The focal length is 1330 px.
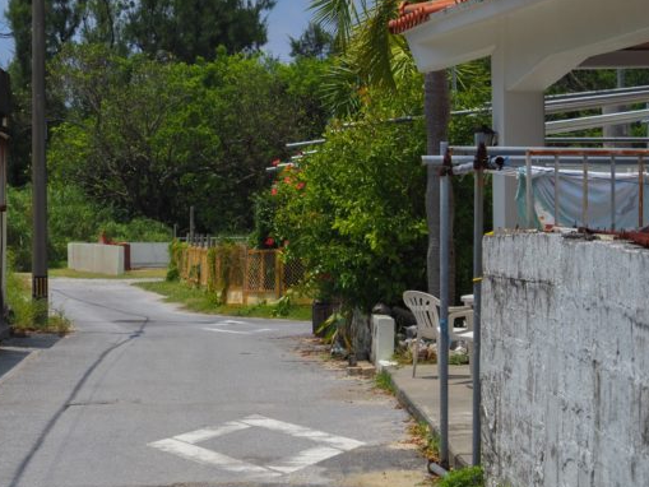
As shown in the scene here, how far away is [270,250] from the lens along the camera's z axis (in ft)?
113

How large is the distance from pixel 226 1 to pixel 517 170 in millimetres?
56794

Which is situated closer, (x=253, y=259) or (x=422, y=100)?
(x=422, y=100)

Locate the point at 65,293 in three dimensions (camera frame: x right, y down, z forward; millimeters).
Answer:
(-7942, 1549, 40762)

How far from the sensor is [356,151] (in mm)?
19868

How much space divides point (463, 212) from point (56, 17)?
47638mm

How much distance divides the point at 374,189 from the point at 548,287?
38.1 ft

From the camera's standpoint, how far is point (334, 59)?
20657mm

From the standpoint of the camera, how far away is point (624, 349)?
6.52 m

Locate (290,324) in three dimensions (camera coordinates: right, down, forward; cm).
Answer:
(-77, 179, 2967)

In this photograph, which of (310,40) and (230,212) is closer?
(230,212)

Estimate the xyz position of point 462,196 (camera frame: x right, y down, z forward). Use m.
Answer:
(2.01, -0.68, 19.53)

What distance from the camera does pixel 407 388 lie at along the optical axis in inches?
614

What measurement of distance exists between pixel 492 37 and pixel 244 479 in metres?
5.31

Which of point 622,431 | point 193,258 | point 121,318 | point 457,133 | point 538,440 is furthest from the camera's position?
point 193,258

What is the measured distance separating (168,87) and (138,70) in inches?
81.4

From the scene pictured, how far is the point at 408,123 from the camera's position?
65.0ft

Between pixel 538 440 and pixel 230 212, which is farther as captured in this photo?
pixel 230 212

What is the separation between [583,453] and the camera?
23.8 feet

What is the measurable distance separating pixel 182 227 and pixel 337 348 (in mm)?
38689

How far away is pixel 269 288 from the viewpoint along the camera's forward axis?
3420 cm

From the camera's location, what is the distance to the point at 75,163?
57.7 m

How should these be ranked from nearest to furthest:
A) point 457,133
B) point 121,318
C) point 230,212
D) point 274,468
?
1. point 274,468
2. point 457,133
3. point 121,318
4. point 230,212
